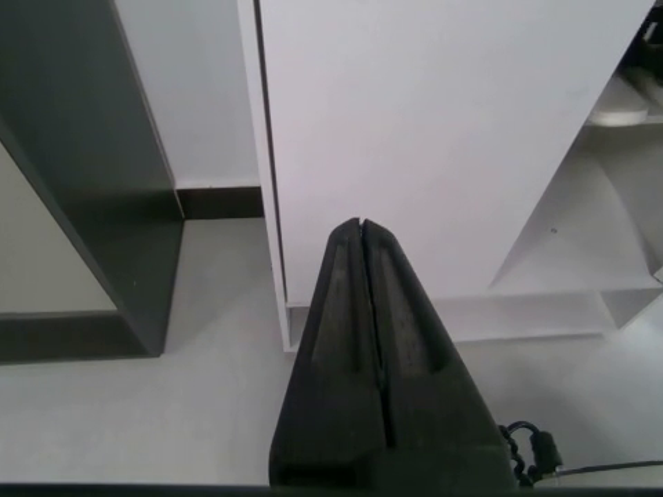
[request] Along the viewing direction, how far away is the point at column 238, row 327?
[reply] Roughly 71 cm from the viewpoint.
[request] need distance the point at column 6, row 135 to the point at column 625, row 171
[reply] approx 76 cm
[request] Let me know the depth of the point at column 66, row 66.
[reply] The depth is 43 cm.
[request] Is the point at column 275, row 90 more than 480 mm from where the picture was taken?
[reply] No.
